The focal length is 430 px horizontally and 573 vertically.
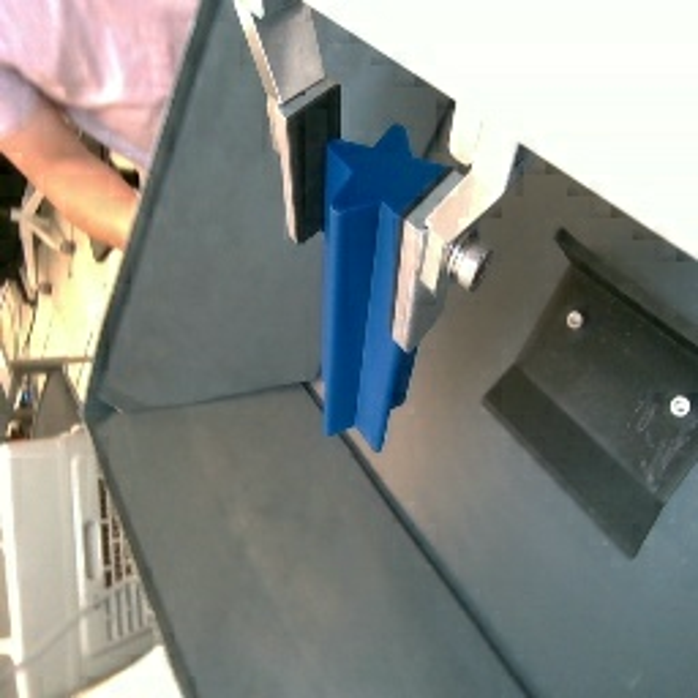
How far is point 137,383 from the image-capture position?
18.07 inches

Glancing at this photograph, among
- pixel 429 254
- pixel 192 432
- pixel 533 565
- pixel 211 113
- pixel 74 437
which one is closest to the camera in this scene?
pixel 429 254

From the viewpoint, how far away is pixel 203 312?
0.436m

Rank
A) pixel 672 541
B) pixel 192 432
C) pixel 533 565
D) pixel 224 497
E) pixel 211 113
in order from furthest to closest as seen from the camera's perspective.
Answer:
pixel 192 432, pixel 224 497, pixel 211 113, pixel 533 565, pixel 672 541

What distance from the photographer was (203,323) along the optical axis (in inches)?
17.31

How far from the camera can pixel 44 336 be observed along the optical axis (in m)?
2.659

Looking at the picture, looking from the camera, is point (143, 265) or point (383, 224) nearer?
point (383, 224)

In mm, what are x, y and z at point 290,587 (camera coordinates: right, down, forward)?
(-44, 156, 369)

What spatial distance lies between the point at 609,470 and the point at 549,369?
6.5 cm

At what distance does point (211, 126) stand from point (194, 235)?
7.8cm

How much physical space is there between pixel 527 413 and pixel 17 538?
29.17 inches

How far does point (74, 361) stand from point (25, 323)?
115.4 cm

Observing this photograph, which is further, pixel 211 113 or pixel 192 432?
pixel 192 432

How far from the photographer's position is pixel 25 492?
0.669 m

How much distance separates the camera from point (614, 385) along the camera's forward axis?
0.296 meters

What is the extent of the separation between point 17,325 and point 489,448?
138.43 inches

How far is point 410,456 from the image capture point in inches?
15.54

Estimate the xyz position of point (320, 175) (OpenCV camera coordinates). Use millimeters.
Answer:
(-7, -44, 144)

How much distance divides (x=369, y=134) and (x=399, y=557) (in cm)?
28.6

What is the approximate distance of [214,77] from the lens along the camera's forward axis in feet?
1.223

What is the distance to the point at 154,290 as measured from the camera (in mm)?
429

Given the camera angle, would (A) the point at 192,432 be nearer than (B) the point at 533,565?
No

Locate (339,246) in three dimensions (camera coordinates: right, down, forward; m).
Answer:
(0.000, -0.023, 0.127)
